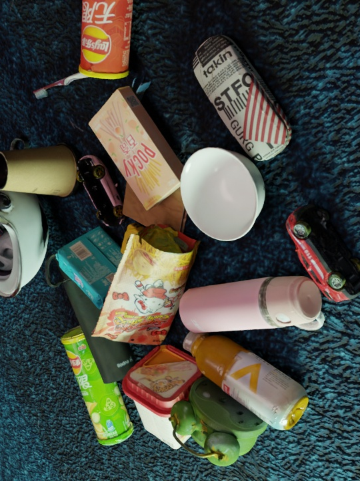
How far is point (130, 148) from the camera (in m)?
0.848
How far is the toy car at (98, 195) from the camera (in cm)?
97.2
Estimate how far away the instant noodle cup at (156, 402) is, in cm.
96.6
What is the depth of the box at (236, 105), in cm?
72.9
